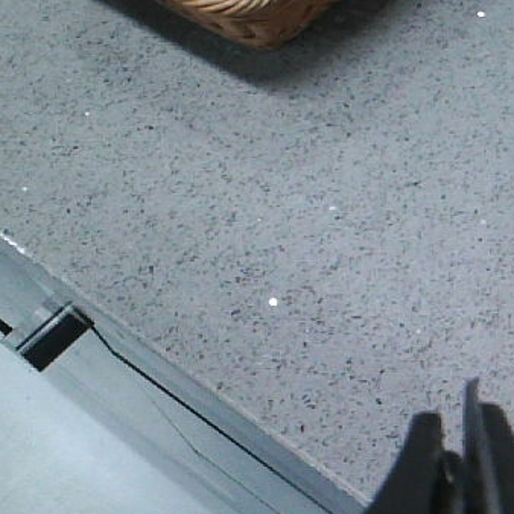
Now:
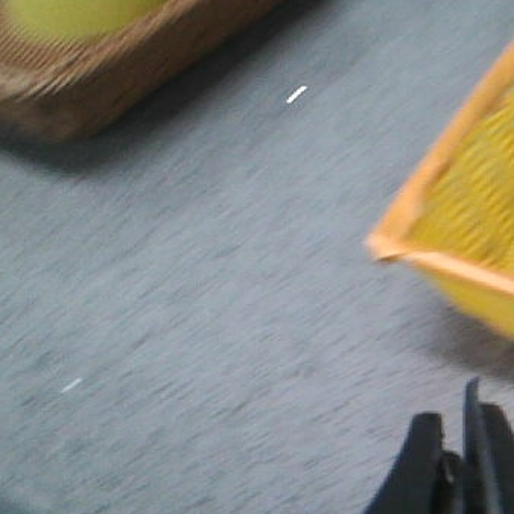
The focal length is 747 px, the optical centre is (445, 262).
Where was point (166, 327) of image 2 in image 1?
[357, 256]
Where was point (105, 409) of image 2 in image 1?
[304, 332]
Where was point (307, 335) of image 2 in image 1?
[490, 283]
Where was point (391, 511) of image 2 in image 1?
on the gripper
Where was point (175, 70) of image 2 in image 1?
out of view
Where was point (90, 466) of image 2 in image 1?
[292, 385]
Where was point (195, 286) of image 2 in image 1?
[383, 217]
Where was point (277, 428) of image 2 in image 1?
[460, 374]
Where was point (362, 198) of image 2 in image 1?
out of view
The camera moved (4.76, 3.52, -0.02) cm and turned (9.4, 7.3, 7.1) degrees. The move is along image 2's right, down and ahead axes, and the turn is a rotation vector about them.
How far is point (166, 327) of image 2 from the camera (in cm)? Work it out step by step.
In image 1: (357, 256)
Lens distortion: small
With the camera's turn undone = (357, 256) rotated by (-9.4, -7.3, -7.1) degrees = (264, 398)
Disparity in x = 264 - 166 = 98 px
Pixels from centre = 264 - 445 = -181 px
Depth = (focal length * move right - pixels from centre * move ahead) / disparity = (747 * 4.76 - (-181) * (-0.02)) / 98 = (3555.72 - 3.62) / 98 = 3552.1 / 98 = 36.2 cm
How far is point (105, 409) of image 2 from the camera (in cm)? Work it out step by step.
In image 1: (304, 332)
Lens distortion: small
With the camera's turn undone = (304, 332) rotated by (-9.4, -7.3, -7.1) degrees = (215, 488)
Disparity in x = 215 - 105 = 110 px
Pixels from centre = 215 - 445 = -230 px
Depth = (focal length * move right - pixels from centre * move ahead) / disparity = (747 * 4.76 - (-230) * (-0.02)) / 110 = (3555.72 - 4.6) / 110 = 3551.12 / 110 = 32.3 cm
